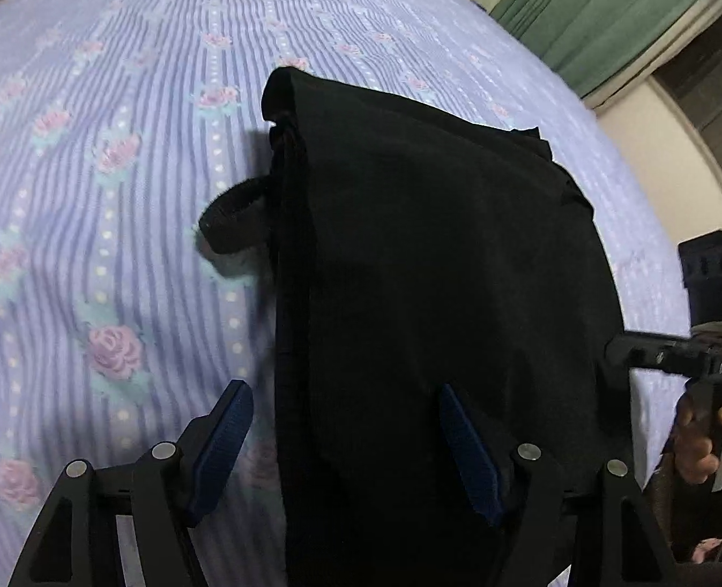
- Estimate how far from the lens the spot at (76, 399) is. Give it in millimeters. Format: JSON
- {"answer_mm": 72}
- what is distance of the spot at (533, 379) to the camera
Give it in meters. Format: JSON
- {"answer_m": 0.130}
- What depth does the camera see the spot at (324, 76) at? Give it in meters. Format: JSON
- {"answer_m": 0.177}
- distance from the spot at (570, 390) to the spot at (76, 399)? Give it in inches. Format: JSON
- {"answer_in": 8.5}
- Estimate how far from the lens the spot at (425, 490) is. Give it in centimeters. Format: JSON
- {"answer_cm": 9.1}
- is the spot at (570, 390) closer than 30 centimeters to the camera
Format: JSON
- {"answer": true}
